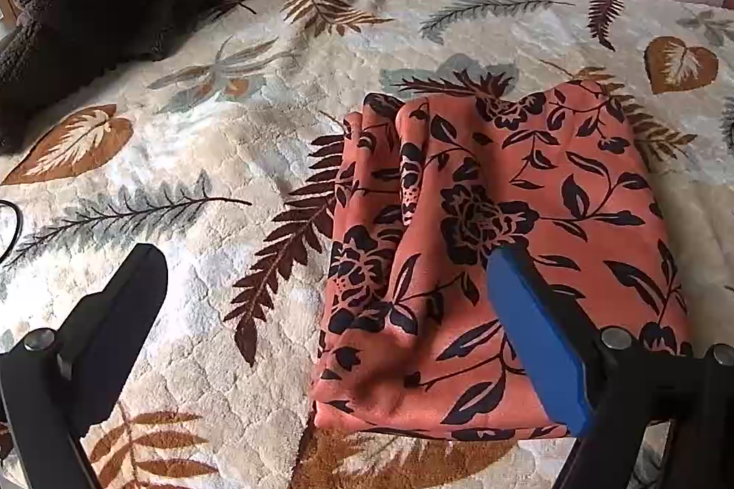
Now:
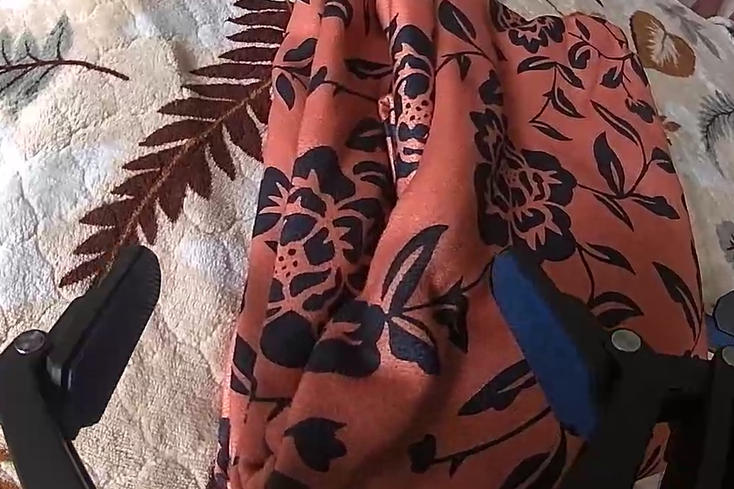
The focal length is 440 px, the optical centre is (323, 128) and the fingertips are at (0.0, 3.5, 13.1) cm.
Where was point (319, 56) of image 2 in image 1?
[356, 173]
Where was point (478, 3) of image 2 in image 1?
[465, 107]
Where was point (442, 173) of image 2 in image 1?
[420, 227]
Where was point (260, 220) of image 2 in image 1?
[331, 270]
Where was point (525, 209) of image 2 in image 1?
[494, 241]
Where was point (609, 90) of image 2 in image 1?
[583, 138]
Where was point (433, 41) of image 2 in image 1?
[423, 149]
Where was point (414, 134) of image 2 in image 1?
[408, 209]
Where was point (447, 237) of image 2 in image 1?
[420, 260]
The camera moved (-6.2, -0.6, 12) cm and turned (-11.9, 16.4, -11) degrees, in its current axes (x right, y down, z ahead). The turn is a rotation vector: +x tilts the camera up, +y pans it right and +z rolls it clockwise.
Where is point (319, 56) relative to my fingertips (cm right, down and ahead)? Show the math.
In image 1: (356, 173)
Lens distortion: small
Without the rotation = (356, 173) rotated by (11.9, -16.4, 11) degrees = (228, 74)
Parallax in x = 228 - 319 = -91 px
Pixels from centre = 228 - 323 = -95 px
Depth = (focal length * move right - pixels from centre * move ahead) / parallax = (440 * (-6.2) - (-95) * 12) / (-91) = (-2728 - (-1140)) / (-91) = -1588 / (-91) = 17.5 cm
Right of the camera = (x - centre x) * depth / focal length = (319 - 323) * 17.5 / 440 = -0.2 cm
Down from the camera = (y - centre y) * depth / focal length = (56 - 128) * 17.5 / 440 = -2.9 cm
Offset = (right, down, depth) - fingertips = (-0.2, -2.9, 17.5) - (0.0, 3.5, 13.1) = (-0.2, -6.4, 4.4) cm
Between the fingers? no
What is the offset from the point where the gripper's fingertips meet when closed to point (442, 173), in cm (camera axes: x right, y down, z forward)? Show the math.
In image 1: (420, 227)
Lens distortion: small
Without the rotation = (420, 227) rotated by (11.9, -16.4, 11) degrees = (281, 137)
Parallax in x = 281 - 442 = -161 px
Pixels from centre = 281 - 323 = -42 px
Depth = (focal length * move right - pixels from centre * move ahead) / parallax = (440 * (-6.2) - (-42) * 12) / (-161) = (-2728 - (-504)) / (-161) = -2224 / (-161) = 13.8 cm
Right of the camera ~ 3.9 cm
Down from the camera ~ 1.5 cm
Offset = (right, down, depth) - fingertips = (3.9, 1.5, 13.8) - (0.0, 3.5, 13.1) = (3.9, -2.0, 0.7) cm
Between the fingers? maybe
